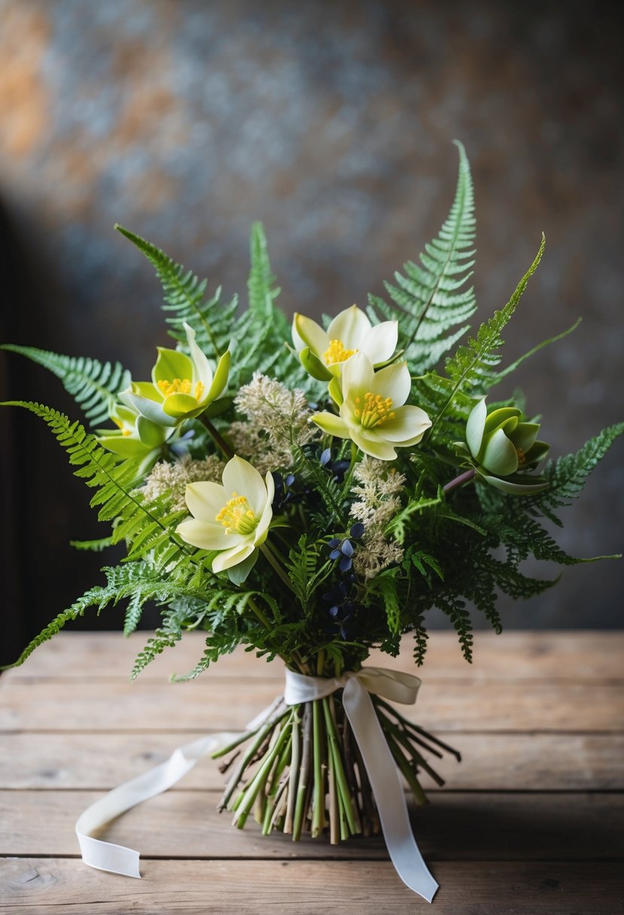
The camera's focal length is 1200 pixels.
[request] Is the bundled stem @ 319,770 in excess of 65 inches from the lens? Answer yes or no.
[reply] no
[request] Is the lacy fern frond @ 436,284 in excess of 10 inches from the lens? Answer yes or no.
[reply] yes
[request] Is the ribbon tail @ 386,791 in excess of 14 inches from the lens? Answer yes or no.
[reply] yes
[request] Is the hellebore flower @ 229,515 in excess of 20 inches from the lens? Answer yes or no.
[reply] yes
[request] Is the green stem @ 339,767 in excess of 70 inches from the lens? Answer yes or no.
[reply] no
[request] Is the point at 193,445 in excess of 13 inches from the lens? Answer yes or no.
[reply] yes
